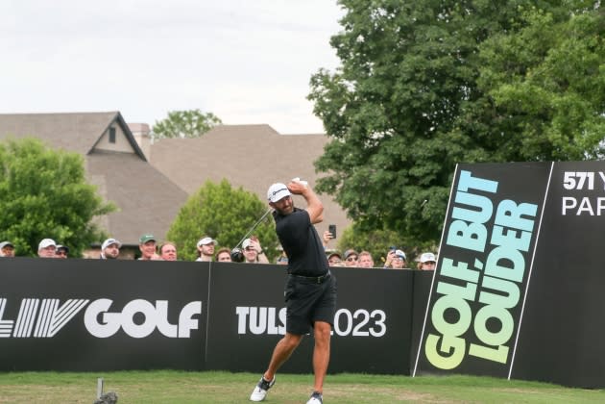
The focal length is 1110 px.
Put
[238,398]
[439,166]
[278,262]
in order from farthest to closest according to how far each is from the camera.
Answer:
1. [439,166]
2. [278,262]
3. [238,398]

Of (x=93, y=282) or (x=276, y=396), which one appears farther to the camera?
(x=93, y=282)

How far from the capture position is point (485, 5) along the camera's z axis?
38.3 meters

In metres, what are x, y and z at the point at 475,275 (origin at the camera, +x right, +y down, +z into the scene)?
(2.07, 0.88, 13.22)

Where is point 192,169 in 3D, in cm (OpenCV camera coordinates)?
(-669, -196, 6725)

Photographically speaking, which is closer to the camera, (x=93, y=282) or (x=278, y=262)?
(x=93, y=282)

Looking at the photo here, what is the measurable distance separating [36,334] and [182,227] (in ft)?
129

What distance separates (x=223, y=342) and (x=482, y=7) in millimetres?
27703

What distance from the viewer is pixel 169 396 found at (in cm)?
1012

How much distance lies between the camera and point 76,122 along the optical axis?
2313 inches

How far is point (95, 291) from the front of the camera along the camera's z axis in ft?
41.1

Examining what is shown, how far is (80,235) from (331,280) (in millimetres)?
35388

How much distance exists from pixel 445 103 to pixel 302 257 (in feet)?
99.6

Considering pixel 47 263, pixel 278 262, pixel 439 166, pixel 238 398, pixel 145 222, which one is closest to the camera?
pixel 238 398

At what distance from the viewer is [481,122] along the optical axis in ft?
126

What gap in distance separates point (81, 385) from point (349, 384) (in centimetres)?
288

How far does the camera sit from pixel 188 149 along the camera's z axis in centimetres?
6794

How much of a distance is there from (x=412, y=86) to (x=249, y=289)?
25819 mm

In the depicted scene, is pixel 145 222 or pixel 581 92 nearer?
pixel 581 92

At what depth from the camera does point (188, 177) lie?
6694cm

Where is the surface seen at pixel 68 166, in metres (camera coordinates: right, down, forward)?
(-9.39, -1.41, 44.41)

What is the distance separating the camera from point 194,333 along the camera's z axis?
12875 mm

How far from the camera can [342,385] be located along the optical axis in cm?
1191
